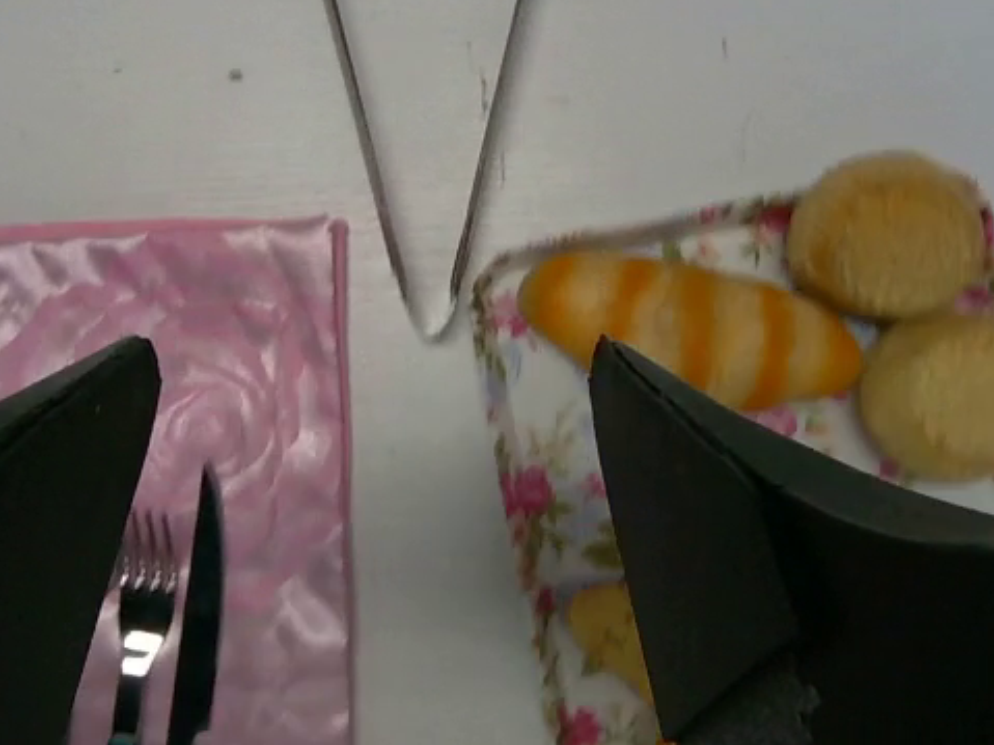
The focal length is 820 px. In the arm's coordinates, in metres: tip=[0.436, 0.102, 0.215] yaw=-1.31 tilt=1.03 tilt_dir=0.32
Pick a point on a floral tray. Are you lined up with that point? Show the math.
Floral tray: pixel (538, 407)
Going straight down, the gripper lands at: (443, 373)
Error right in the image ~ 0.040 m
Error up in the image ~ -0.015 m
Image right, in the arm's axes = (cos(yaw), sin(yaw)) = (cos(-1.31), sin(-1.31)) = (0.258, -0.966)
Image up, in the arm's axes = (-sin(yaw), cos(yaw)) = (0.966, 0.258)
Move = error right * image right + error up * image up = 0.040 * (0.258, -0.966) + (-0.015) * (0.966, 0.258) = (-0.004, -0.043) m
Goal = tip + move = (0.436, 0.102) + (-0.004, -0.043) = (0.432, 0.059) m
Distance to move = sqrt((-0.004)**2 + (-0.043)**2) = 0.043 m
Lined up (within 0.02 m)? 0.043 >= 0.02, so no
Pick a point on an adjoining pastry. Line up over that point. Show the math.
Adjoining pastry: pixel (885, 241)
Going straight down, the gripper lands at: (443, 373)
Error right in the image ~ 0.166 m
Error up in the image ~ 0.048 m
Image right, in the arm's axes = (cos(yaw), sin(yaw)) = (cos(-1.31), sin(-1.31)) = (0.258, -0.966)
Image up, in the arm's axes = (-sin(yaw), cos(yaw)) = (0.966, 0.258)
Move = error right * image right + error up * image up = 0.166 * (0.258, -0.966) + 0.048 * (0.966, 0.258) = (0.089, -0.148) m
Goal = tip + move = (0.436, 0.102) + (0.089, -0.148) = (0.525, -0.046) m
Distance to move = sqrt(0.089**2 + (-0.148)**2) = 0.173 m
Lined up before the move (within 0.02 m)? 0.173 >= 0.02, so no
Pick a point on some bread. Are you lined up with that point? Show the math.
Bread: pixel (746, 341)
Going straight down, the gripper lands at: (443, 373)
Error right in the image ~ 0.115 m
Error up in the image ~ 0.011 m
Image right, in the arm's axes = (cos(yaw), sin(yaw)) = (cos(-1.31), sin(-1.31)) = (0.258, -0.966)
Image up, in the arm's axes = (-sin(yaw), cos(yaw)) = (0.966, 0.258)
Move = error right * image right + error up * image up = 0.115 * (0.258, -0.966) + 0.011 * (0.966, 0.258) = (0.040, -0.108) m
Goal = tip + move = (0.436, 0.102) + (0.040, -0.108) = (0.476, -0.006) m
Distance to move = sqrt(0.040**2 + (-0.108)**2) = 0.115 m
Lined up (within 0.02 m)? 0.115 >= 0.02, so no
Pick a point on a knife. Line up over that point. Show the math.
Knife: pixel (202, 615)
Going straight down, the gripper lands at: (443, 373)
Error right in the image ~ -0.102 m
Error up in the image ~ -0.103 m
Image right, in the arm's axes = (cos(yaw), sin(yaw)) = (cos(-1.31), sin(-1.31)) = (0.258, -0.966)
Image up, in the arm's axes = (-sin(yaw), cos(yaw)) = (0.966, 0.258)
Move = error right * image right + error up * image up = -0.102 * (0.258, -0.966) + (-0.103) * (0.966, 0.258) = (-0.126, 0.072) m
Goal = tip + move = (0.436, 0.102) + (-0.126, 0.072) = (0.310, 0.174) m
Distance to move = sqrt((-0.126)**2 + 0.072**2) = 0.145 m
Lined up before the move (within 0.02 m)? 0.145 >= 0.02, so no
